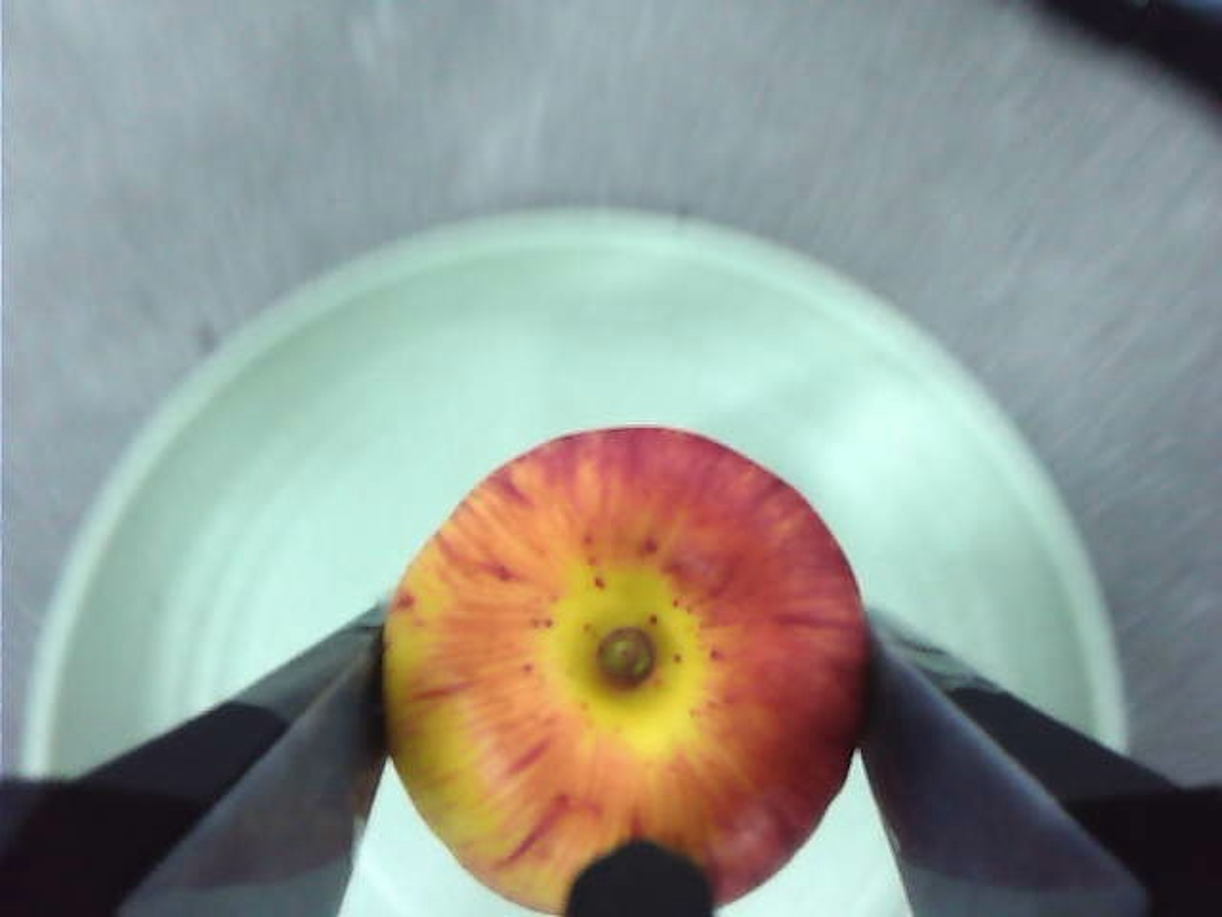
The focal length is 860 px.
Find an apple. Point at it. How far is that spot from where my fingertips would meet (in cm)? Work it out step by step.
Where the fingertips would meet: at (625, 622), depth ≈ 13.4 cm
Apple: at (631, 639), depth ≈ 10.2 cm
Ahead = object depth − fingertip depth = 10.2 − 13.4 = -3.2 cm
Right of the fingertips ≈ 0.1 cm
Down from the fingertips ≈ -0.4 cm
Straight-line distance = √(ahead² + right² + down²) = √((-3.2)² + 0.1² + (-0.4)²) = 3.2 cm
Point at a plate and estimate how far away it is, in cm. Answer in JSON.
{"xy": [277, 495], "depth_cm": 19.5}
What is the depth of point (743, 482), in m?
0.111
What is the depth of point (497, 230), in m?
0.216
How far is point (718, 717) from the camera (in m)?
0.100
